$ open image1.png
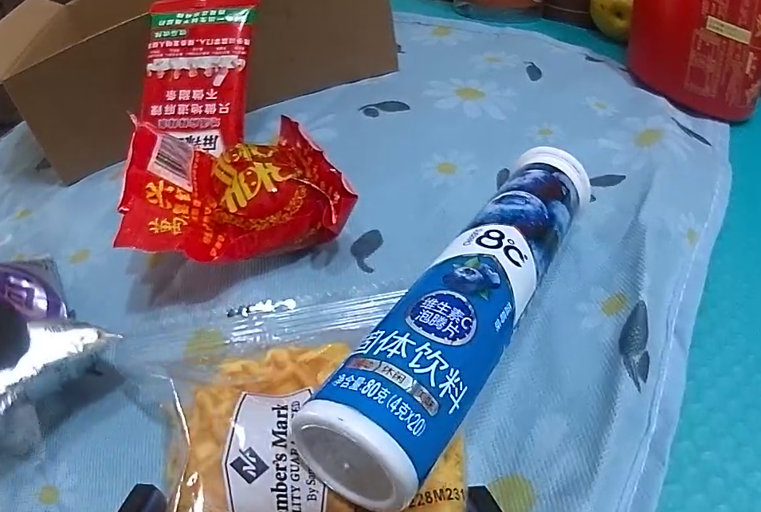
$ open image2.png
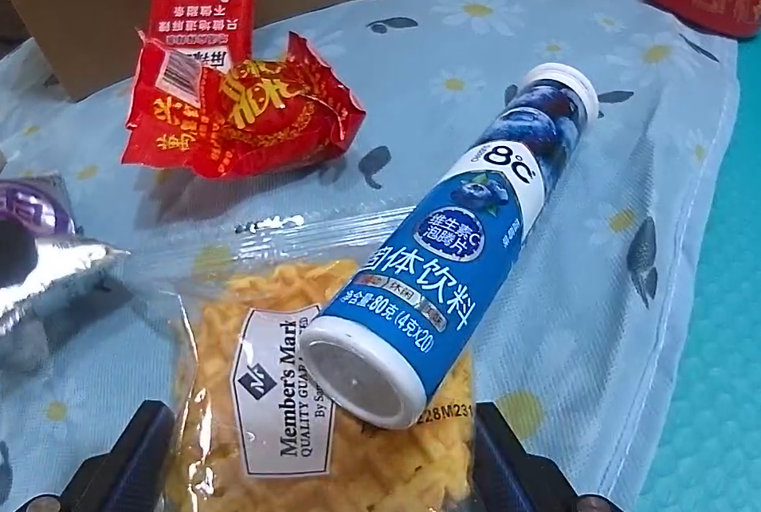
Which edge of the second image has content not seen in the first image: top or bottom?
bottom
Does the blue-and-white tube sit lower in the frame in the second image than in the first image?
no
